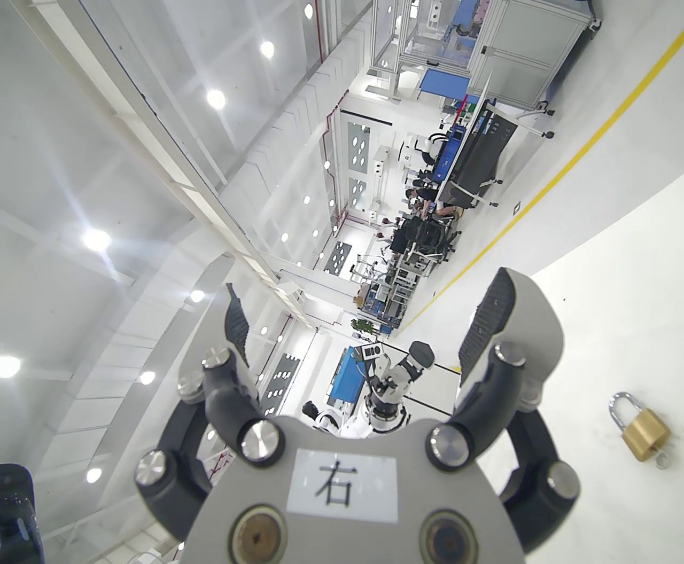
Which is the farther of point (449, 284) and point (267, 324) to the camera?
point (267, 324)

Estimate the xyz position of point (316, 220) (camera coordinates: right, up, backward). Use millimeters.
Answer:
(-726, 1157, -5991)

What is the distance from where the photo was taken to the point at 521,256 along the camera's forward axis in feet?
6.985

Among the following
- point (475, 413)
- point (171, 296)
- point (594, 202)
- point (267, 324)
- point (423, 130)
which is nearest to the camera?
point (475, 413)

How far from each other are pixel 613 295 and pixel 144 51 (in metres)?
3.296

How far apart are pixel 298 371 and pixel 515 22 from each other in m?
6.736

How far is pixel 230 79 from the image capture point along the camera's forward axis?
2893 mm

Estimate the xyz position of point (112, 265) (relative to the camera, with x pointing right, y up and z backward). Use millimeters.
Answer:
(-2384, 50, -2430)

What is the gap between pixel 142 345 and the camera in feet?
9.947

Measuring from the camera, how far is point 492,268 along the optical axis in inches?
102.51

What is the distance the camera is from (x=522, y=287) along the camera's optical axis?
83mm

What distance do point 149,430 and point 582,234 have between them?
5.282 metres

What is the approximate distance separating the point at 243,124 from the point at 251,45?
906mm

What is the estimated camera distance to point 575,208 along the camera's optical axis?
1.618 m

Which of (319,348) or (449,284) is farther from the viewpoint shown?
(319,348)

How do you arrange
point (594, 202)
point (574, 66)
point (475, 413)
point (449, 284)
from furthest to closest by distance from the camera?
point (449, 284) → point (574, 66) → point (594, 202) → point (475, 413)

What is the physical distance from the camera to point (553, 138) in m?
2.172

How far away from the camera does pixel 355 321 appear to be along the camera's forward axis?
5.884m

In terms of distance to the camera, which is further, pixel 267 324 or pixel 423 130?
pixel 267 324

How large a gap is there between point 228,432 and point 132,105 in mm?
2750

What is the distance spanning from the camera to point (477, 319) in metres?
0.093

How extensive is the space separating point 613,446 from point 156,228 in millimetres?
3542

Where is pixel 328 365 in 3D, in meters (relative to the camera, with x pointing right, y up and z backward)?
(-0.443, -2.294, -6.132)
